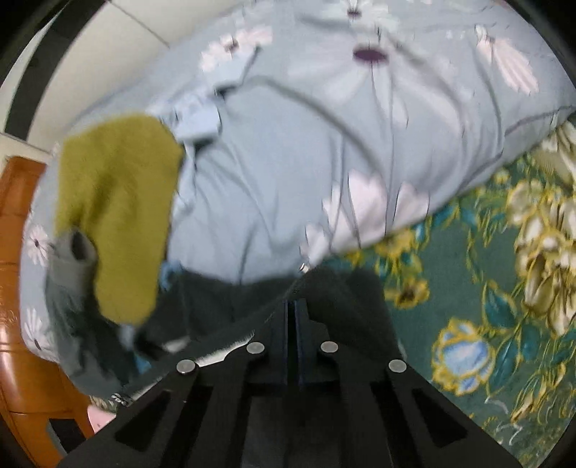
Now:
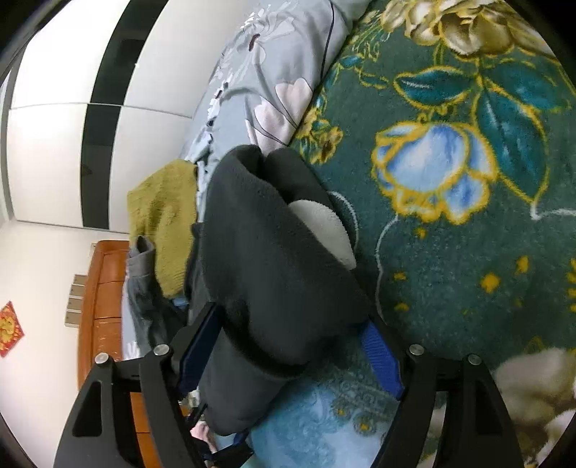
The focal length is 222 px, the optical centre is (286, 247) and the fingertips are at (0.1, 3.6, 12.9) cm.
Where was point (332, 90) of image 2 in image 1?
[438, 234]
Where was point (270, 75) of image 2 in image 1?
[402, 160]
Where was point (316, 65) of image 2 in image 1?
[448, 195]
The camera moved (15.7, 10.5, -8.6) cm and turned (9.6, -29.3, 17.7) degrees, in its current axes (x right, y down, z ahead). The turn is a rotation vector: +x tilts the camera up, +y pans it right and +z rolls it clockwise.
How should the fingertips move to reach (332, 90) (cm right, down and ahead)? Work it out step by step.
In image 1: (438, 234)
Lens distortion: too large to triangulate
Estimated depth ~ 17.1 cm
Right of the camera ~ 4.4 cm
Down from the camera ~ -15.1 cm
Offset = (right, down, depth) - fingertips = (4.4, -15.1, 17.1) - (0.1, 3.6, 12.9) = (4.3, -18.7, 4.2) cm
Is that point where the fingertips would close? no
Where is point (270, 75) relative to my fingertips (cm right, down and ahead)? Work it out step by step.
In image 1: (402, 160)
Lens distortion: too large to triangulate
Estimated depth ~ 19.0 cm
Right of the camera ~ -1.8 cm
Down from the camera ~ -19.0 cm
Offset = (right, down, depth) - fingertips = (-1.8, -19.0, 19.0) - (0.1, 3.6, 12.9) = (-1.9, -22.6, 6.1) cm
Is that point where the fingertips would close? no
